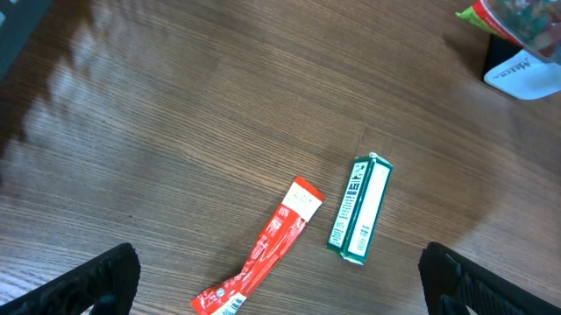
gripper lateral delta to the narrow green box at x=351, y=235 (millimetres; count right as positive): 63
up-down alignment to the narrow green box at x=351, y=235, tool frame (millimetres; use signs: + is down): 101
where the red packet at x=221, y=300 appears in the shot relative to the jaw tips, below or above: below
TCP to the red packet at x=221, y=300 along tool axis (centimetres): 9.0
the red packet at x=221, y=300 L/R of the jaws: left
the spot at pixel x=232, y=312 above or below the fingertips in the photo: below
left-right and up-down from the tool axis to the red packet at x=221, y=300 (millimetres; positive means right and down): (-50, 140)
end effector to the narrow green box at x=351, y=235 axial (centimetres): 12.6
